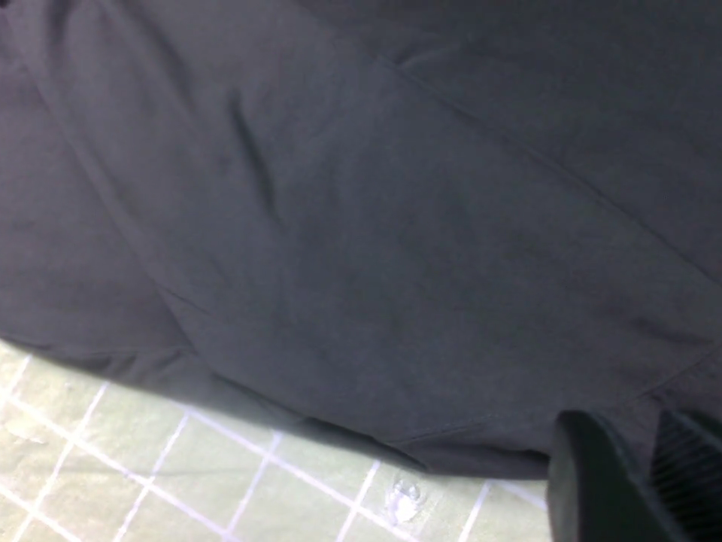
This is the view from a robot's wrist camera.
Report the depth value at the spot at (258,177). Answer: It's about 372 mm away.
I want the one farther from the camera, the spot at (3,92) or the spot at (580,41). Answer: The spot at (3,92) is further away.
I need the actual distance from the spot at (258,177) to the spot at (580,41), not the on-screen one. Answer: 182 mm or so.
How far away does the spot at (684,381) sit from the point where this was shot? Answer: Close to 294 mm.
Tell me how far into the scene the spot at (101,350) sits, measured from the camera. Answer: 365 mm or so.
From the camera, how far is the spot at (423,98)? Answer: About 362 mm from the camera.
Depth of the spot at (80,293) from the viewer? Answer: Maybe 376 mm.
